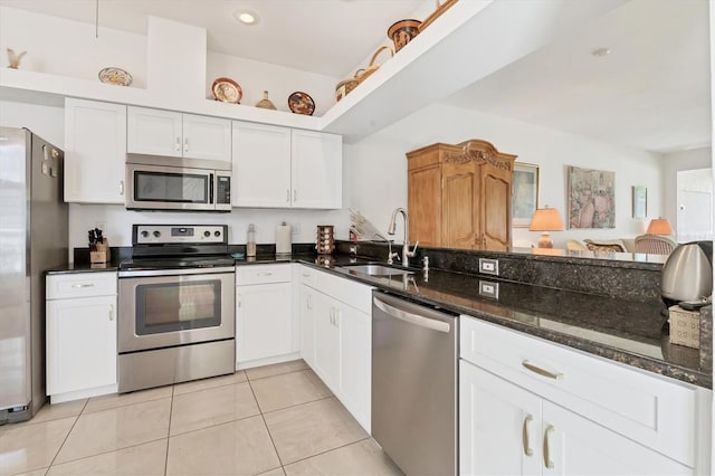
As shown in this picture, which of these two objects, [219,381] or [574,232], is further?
[574,232]

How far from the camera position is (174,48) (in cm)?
267

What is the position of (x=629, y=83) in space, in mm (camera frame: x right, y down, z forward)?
(2981, -1696, 3650)

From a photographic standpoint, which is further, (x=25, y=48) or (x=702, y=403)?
(x=25, y=48)

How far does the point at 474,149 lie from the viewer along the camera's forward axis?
12.5 feet

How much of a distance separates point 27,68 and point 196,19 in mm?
1331

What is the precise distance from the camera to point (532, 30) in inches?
60.6

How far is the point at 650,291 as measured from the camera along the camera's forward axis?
1.20 meters

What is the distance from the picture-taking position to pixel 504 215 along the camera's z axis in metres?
4.08

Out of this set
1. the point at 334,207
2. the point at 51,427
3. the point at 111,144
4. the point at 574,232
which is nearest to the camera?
the point at 51,427

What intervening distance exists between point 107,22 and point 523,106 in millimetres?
4419

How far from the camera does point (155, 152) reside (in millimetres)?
2643

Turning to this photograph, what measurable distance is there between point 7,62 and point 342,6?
257 centimetres

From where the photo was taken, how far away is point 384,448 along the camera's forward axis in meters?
1.60

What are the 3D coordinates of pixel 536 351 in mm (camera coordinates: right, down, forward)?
(501, 317, 931)

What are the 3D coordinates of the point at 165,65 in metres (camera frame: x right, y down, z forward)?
(-1.52, -1.37, 2.64)

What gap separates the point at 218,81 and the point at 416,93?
1.83m

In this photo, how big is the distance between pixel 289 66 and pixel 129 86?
1.47 meters

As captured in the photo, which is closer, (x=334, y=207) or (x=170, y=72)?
(x=170, y=72)

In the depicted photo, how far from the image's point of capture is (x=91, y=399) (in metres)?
2.27

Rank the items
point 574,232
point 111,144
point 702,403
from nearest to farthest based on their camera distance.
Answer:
point 702,403 < point 111,144 < point 574,232

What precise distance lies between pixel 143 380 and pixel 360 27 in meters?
3.17

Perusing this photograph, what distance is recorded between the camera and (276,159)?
3.05 meters
